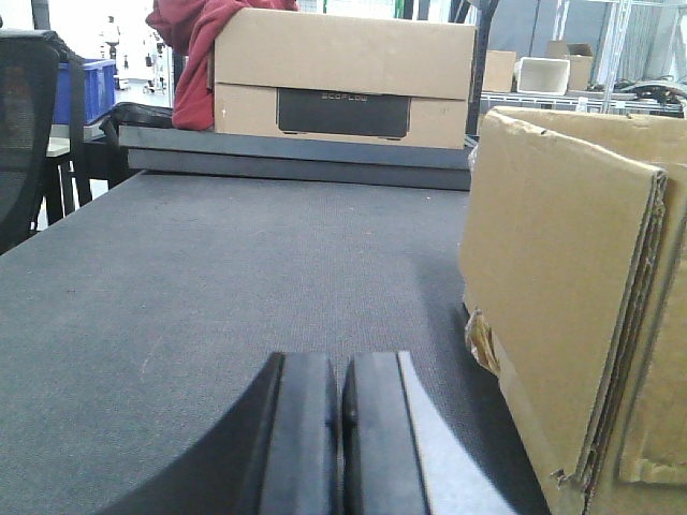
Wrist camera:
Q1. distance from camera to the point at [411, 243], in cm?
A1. 70.4 cm.

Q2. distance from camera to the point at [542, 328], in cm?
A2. 29.9 cm or so.

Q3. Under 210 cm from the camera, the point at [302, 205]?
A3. yep

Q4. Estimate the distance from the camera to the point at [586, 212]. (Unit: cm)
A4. Somewhere near 25.5 cm.

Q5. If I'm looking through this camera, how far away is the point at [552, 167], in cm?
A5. About 30.4 cm from the camera.

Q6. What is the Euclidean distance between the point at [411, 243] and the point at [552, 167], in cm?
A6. That's roughly 40.4 cm.

